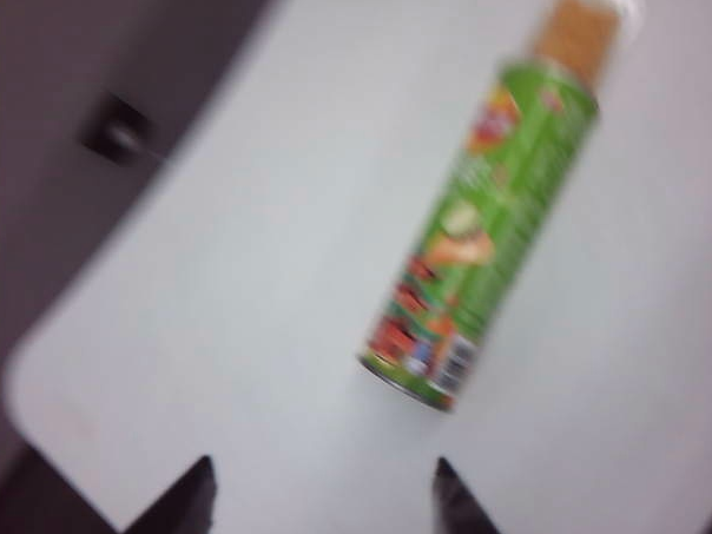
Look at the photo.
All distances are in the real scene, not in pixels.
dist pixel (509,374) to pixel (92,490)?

33.2 centimetres

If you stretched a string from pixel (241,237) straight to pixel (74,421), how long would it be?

20.0 centimetres

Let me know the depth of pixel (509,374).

36.4 centimetres

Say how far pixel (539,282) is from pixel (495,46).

17.7 centimetres

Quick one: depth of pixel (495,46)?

39.3 centimetres

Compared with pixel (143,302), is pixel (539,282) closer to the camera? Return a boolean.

True

